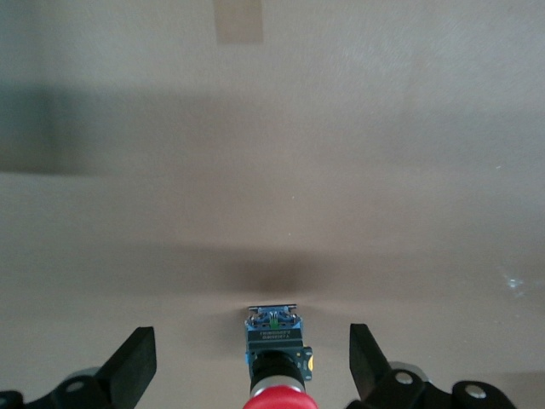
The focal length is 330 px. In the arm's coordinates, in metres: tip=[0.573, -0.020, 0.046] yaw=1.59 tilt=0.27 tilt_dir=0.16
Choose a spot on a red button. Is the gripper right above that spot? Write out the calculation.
Red button: pixel (275, 346)
Spot straight below the gripper: (255, 274)
Error right in the image ≈ 0.011 m
Error up in the image ≈ -0.025 m
Image right, in the arm's axes = (cos(yaw), sin(yaw)) = (cos(1.59), sin(1.59)) = (-0.019, 1.000)
Image up, in the arm's axes = (-sin(yaw), cos(yaw)) = (-1.000, -0.019)
Move = error right · image right + error up · image up = 0.011 · (-0.019, 1.000) + (-0.025) · (-1.000, -0.019) = (0.025, 0.011) m
New position = tip + move = (0.573, -0.020) + (0.025, 0.011) = (0.598, -0.009) m
Distance to move = √(0.025² + 0.011²) = 0.027 m
Lined up (within 0.02 m)? 0.027 ≥ 0.02, so no
